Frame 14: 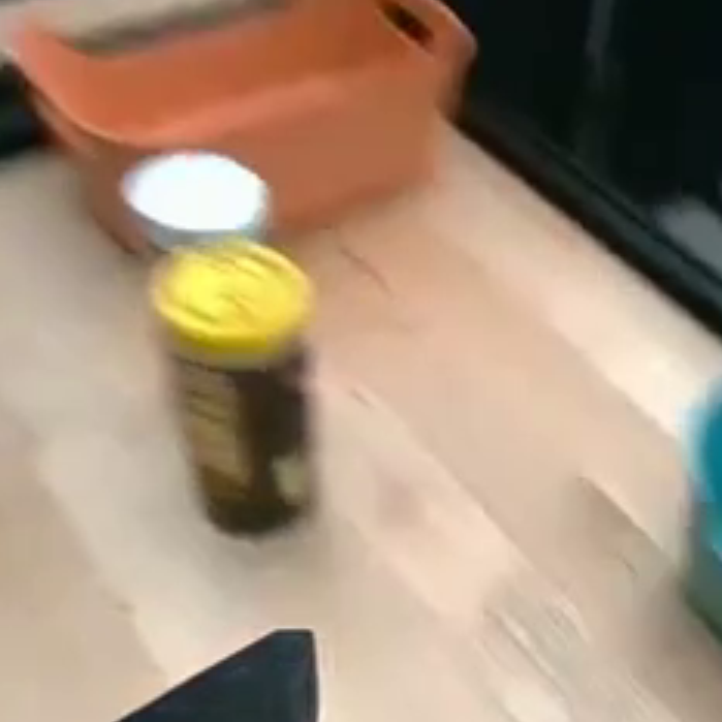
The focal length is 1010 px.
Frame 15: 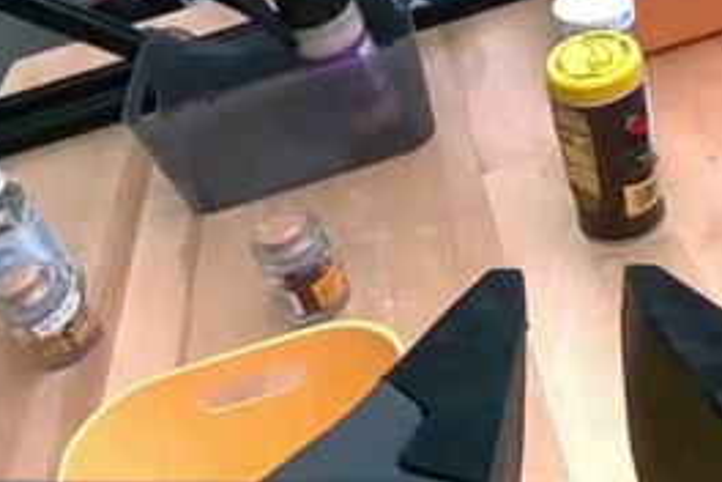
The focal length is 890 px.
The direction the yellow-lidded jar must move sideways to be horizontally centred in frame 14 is right.
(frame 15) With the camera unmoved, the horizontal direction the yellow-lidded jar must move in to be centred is left.
